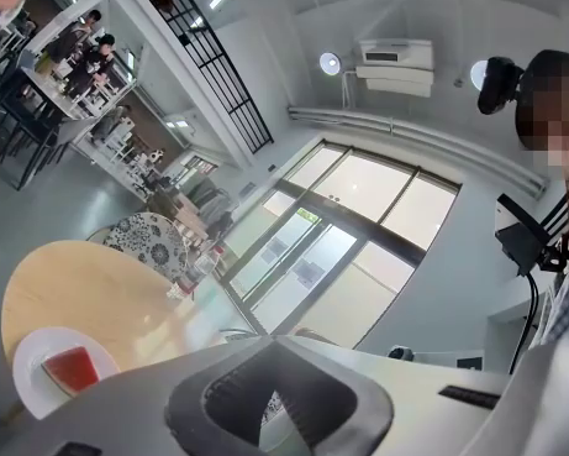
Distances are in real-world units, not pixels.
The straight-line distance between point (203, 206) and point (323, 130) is 3.39 m.
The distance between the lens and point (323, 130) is 4.37 m.
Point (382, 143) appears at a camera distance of 3.52 m.
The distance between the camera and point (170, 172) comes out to 5.40 m.
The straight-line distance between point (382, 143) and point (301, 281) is 3.19 m.
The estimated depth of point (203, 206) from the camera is 3.51 m.
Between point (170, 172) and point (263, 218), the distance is 3.94 m.
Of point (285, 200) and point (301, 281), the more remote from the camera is point (285, 200).
